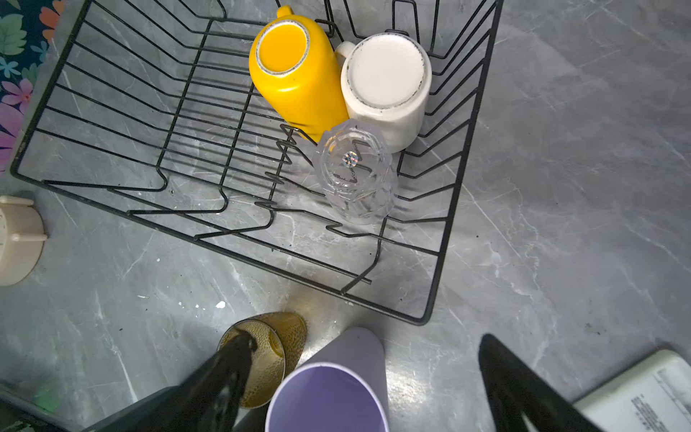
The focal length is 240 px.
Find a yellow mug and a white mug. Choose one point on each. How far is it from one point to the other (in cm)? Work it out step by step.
Yellow mug: at (293, 65), depth ≈ 21.0 cm
White mug: at (387, 66), depth ≈ 21.5 cm
Offset in the image plane ≈ 8.2 cm
Depth offset = 21.5 − 21.0 = 0.5 cm
Total distance = √(offset in the image plane² + depth offset²) = √(8.2² + 0.5²) = 8.2 cm
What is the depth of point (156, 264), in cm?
34.9
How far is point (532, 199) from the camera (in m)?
0.280
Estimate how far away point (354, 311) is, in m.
0.295
